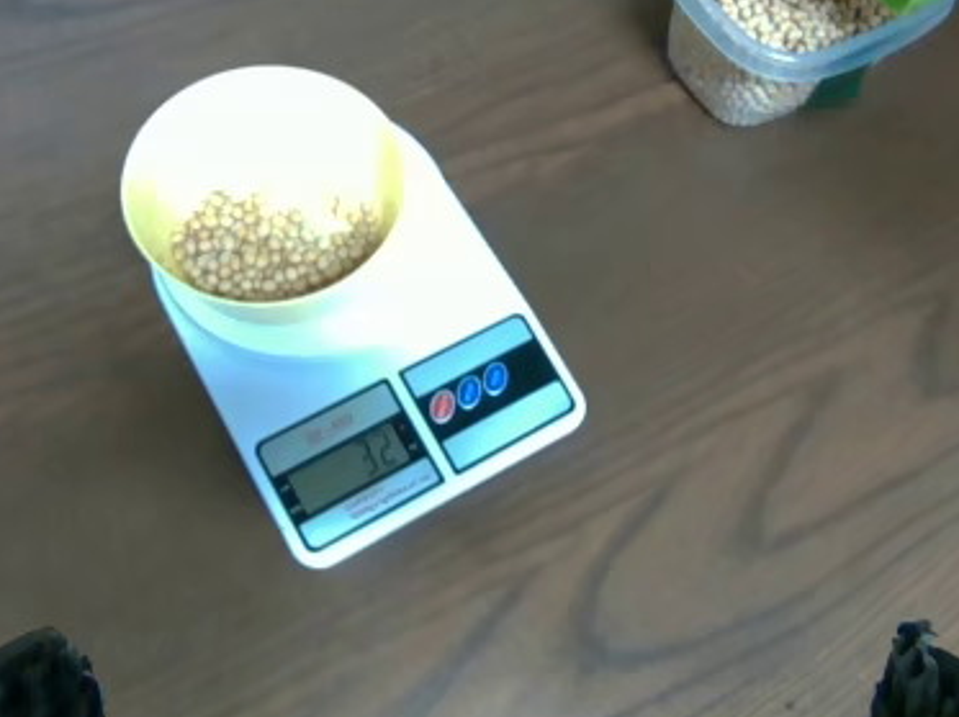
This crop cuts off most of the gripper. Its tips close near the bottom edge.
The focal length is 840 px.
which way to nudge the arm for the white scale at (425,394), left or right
I'd say left.
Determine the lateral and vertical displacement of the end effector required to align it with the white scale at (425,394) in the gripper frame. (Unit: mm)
It's 31 millimetres to the left and 97 millimetres down in the gripper's frame.
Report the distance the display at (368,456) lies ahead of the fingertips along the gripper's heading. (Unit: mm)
254 millimetres from the fingertips.
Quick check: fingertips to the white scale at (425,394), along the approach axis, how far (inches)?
Still 10.9 inches.
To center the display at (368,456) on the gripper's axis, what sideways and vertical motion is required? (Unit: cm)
The in-plane displacement from the gripper axis to the display at (368,456) amounts to 5.5 centimetres to the left and 11.7 centimetres down.
